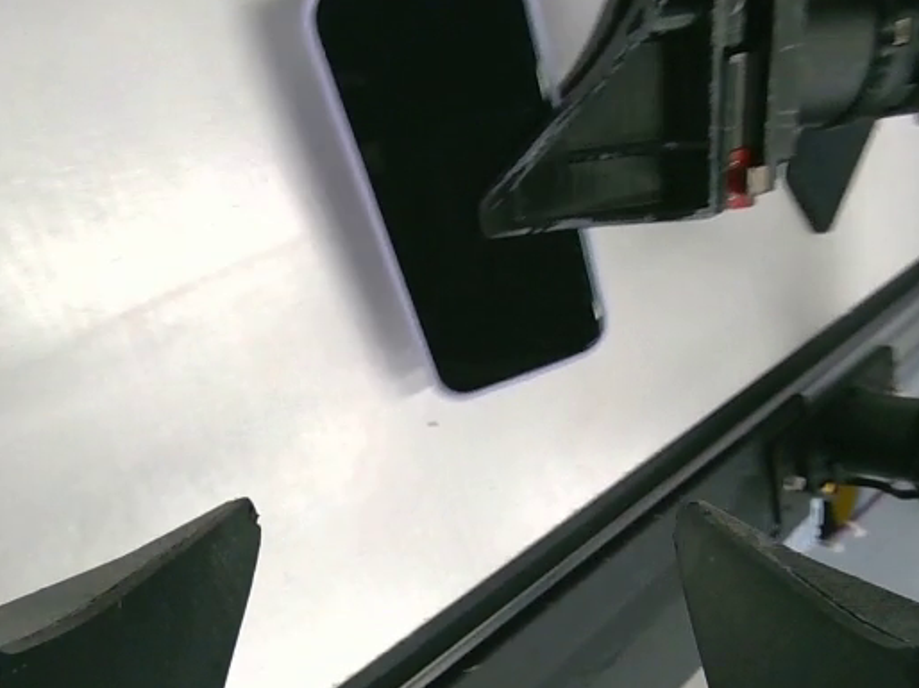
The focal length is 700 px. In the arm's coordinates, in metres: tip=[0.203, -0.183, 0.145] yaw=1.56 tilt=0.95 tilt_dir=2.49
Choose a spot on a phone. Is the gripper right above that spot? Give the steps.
Phone: pixel (435, 70)
Going straight down, the gripper lands at: (229, 433)
Error right in the image ≈ 0.060 m
Error up in the image ≈ 0.122 m
Image right, in the arm's axes = (cos(yaw), sin(yaw)) = (cos(1.56), sin(1.56)) = (0.011, 1.000)
Image up, in the arm's axes = (-sin(yaw), cos(yaw)) = (-1.000, 0.011)
Move = error right * image right + error up * image up = 0.060 * (0.011, 1.000) + 0.122 * (-1.000, 0.011) = (-0.121, 0.061) m
Target = tip + move = (0.203, -0.183) + (-0.121, 0.061) = (0.082, -0.122) m
Length of the move = sqrt((-0.121)^2 + 0.061^2) = 0.136 m
Lined up (within 0.02 m)? 0.136 >= 0.02, so no
